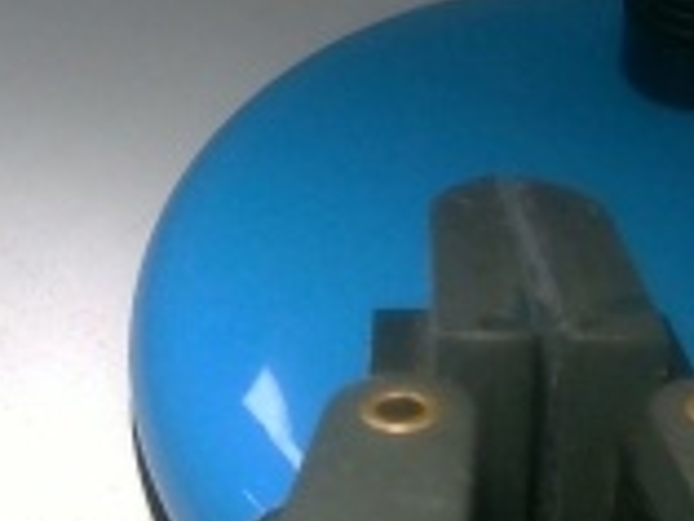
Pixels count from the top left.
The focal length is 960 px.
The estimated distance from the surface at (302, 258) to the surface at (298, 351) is 16 mm.
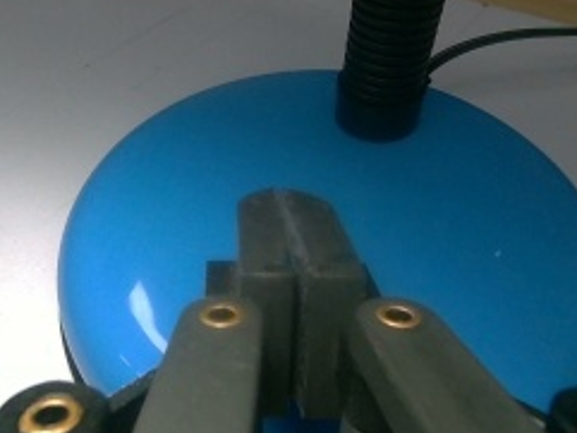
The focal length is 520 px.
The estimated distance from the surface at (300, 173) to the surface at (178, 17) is 154 mm.
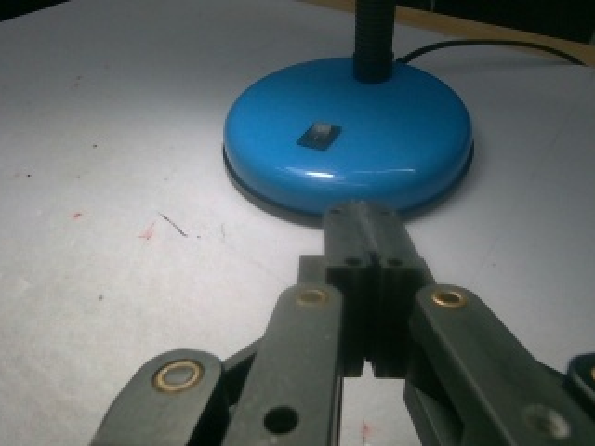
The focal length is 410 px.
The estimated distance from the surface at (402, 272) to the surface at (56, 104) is 306 mm.
